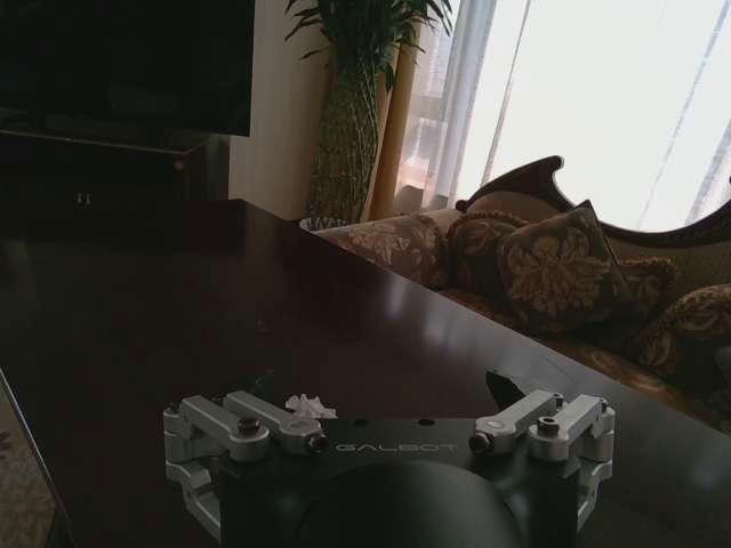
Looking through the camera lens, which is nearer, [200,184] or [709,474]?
[709,474]

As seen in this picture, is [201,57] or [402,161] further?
[402,161]

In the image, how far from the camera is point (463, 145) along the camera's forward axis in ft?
8.130

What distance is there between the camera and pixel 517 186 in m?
1.712

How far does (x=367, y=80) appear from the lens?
6.569 ft

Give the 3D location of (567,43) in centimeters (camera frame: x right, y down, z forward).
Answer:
(94.6, -107.0, 203.1)

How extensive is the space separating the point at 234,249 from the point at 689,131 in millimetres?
1990

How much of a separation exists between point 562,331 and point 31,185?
8.298 ft

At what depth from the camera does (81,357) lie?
1.231 ft

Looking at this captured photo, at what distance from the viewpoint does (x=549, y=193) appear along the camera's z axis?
1.647 meters

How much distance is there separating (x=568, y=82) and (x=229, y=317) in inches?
84.95

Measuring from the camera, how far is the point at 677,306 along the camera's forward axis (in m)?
1.216

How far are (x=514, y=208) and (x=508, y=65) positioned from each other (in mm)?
992

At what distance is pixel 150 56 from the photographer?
209.8 centimetres

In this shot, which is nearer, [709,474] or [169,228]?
[709,474]

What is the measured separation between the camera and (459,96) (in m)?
2.445

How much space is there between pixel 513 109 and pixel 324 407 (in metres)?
2.274

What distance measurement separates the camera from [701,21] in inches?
67.36

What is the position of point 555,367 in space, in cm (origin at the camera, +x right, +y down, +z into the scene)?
(20.4, 9.4, 46.6)

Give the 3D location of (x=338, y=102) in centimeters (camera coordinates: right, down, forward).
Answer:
(-10.1, -80.7, 205.6)

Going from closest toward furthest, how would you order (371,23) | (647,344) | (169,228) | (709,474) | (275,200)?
(709,474) < (169,228) < (647,344) < (371,23) < (275,200)

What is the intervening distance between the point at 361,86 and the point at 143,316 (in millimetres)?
1824

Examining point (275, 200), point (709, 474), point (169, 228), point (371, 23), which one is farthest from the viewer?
point (275, 200)
